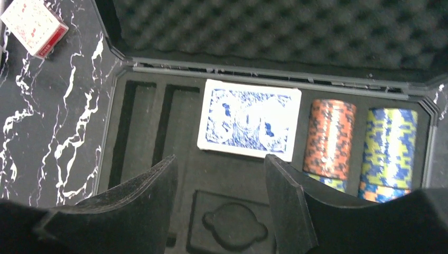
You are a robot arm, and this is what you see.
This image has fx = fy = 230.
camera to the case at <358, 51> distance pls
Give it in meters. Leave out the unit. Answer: 0.212
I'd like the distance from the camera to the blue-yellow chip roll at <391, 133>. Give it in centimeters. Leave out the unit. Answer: 19.6
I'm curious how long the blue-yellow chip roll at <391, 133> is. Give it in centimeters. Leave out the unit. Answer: 6.7
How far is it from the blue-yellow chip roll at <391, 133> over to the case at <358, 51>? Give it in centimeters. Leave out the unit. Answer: 8.0
